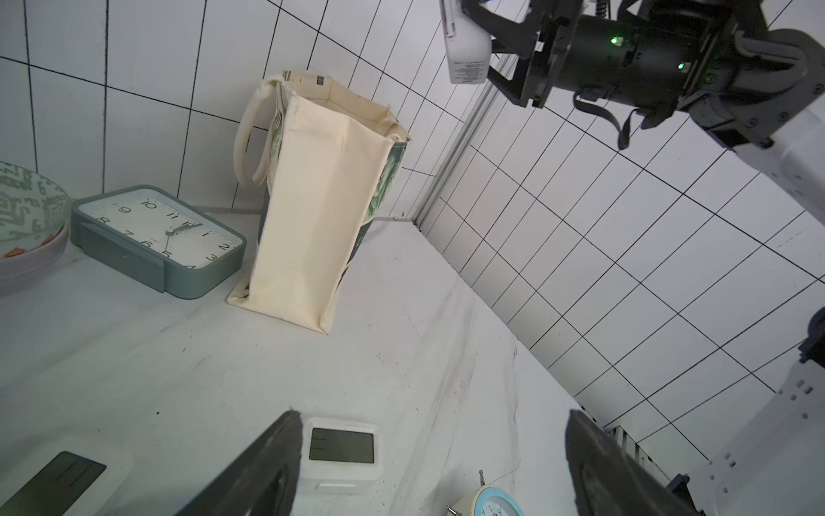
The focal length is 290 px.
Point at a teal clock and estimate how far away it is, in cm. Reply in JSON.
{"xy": [135, 228], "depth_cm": 32.6}
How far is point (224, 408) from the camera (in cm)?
28.0
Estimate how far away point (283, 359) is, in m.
0.347
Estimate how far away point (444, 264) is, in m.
0.777
